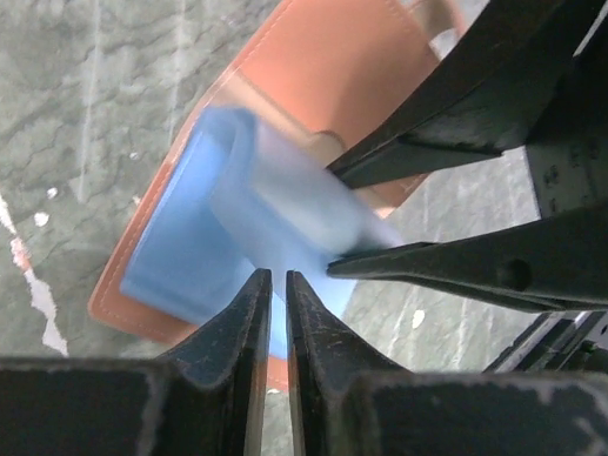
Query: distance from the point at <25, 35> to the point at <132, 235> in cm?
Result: 6.9
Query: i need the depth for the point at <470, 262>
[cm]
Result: 12.8
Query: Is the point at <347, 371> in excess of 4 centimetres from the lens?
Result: yes
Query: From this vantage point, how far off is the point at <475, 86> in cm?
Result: 12.3
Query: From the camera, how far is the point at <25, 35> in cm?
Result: 13.0
